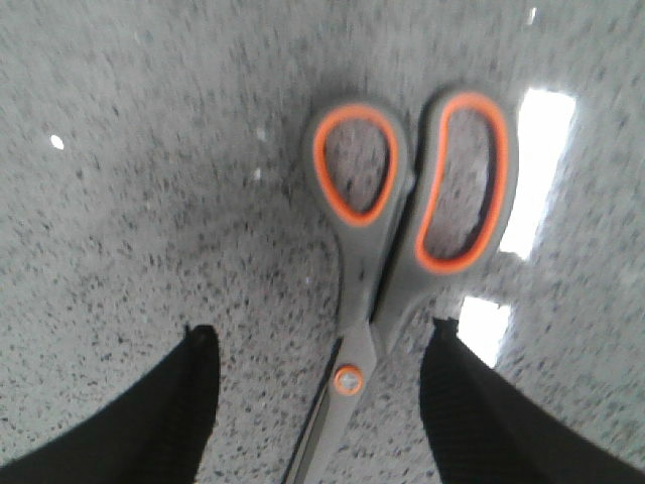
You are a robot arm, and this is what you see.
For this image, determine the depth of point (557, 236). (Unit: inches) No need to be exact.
7 inches
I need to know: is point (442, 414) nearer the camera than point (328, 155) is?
Yes
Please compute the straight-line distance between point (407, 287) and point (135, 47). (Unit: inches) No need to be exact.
6 inches
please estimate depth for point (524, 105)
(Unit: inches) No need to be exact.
7 inches
